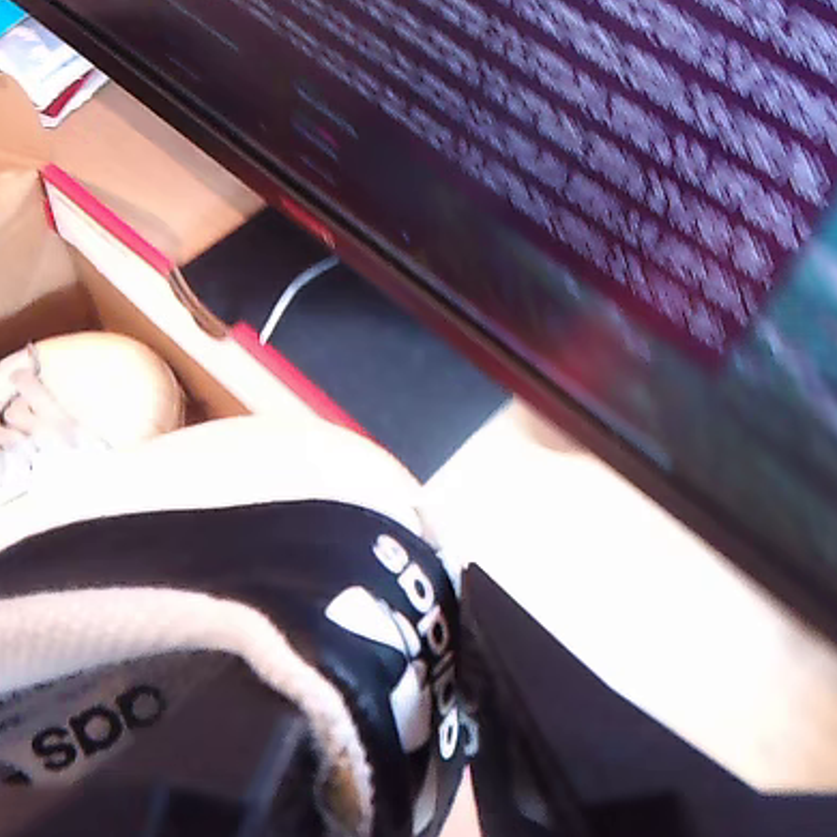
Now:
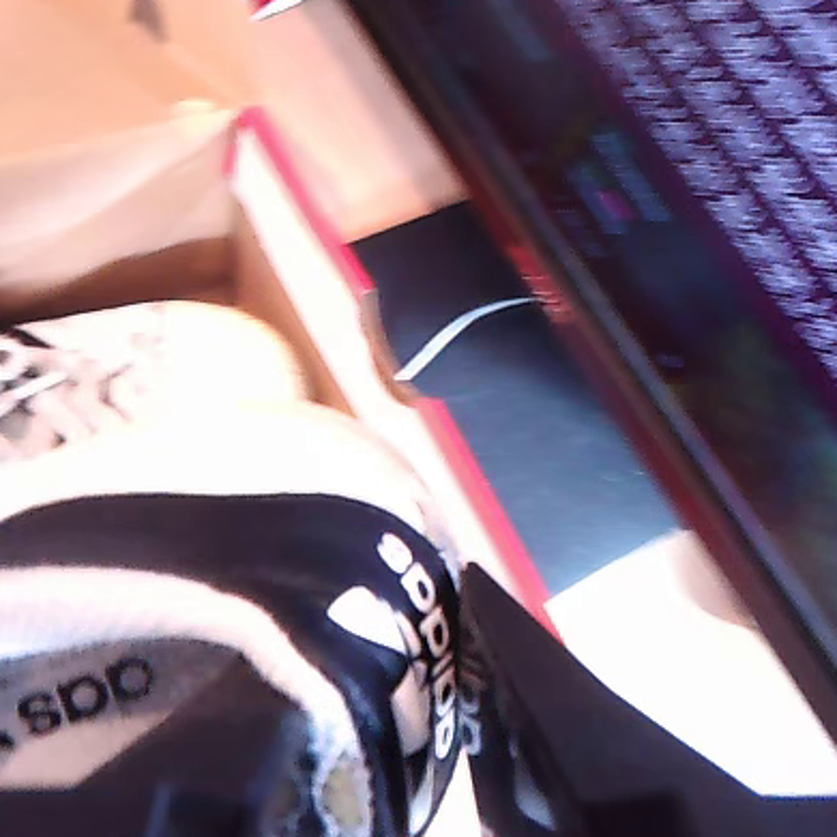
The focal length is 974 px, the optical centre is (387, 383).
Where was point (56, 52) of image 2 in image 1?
out of view
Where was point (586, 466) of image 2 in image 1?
[433, 372]
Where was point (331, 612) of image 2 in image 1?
moved
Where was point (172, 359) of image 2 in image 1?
[50, 378]
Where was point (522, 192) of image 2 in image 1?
[273, 159]
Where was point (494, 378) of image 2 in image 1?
[338, 329]
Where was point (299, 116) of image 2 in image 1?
[119, 181]
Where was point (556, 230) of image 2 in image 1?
[305, 177]
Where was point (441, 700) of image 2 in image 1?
moved
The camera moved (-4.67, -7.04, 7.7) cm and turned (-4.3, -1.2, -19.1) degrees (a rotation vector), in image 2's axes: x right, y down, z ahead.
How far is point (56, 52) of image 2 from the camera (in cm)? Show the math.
Match in image 1: out of view, so can't triangulate
Depth by eye ≈ 36.0 cm
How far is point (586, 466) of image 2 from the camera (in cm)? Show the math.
Match in image 1: (433, 372)
Lens distortion: small
Without the rotation = (433, 372) rotated by (4.3, 1.2, 19.1) degrees = (466, 319)
Disparity in y = 319 - 466 = -147 px
Pixels from centre = 319 - 383 = -64 px
Depth = (focal length · move down - pixels from centre · move ahead) / disparity = (974 · (-7.04) - (-64) · 7.7) / (-147) = (-6856.96 - (-492.8)) / (-147) = -6364.16 / (-147) = 43.3 cm
